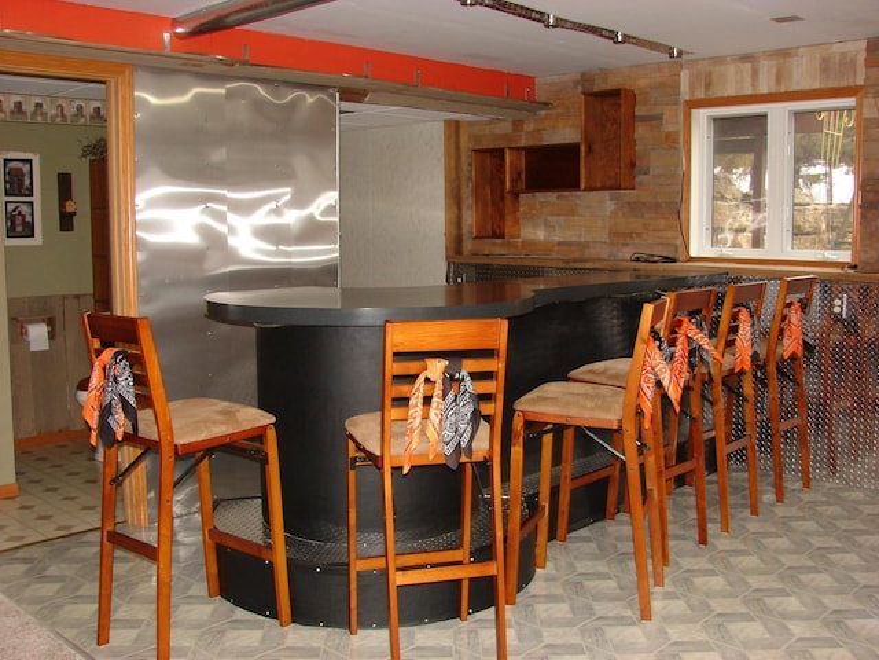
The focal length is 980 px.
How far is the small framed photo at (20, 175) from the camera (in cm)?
607.4
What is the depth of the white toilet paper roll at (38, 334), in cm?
602.3
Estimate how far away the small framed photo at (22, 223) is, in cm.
614.8
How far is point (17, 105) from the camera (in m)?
5.598
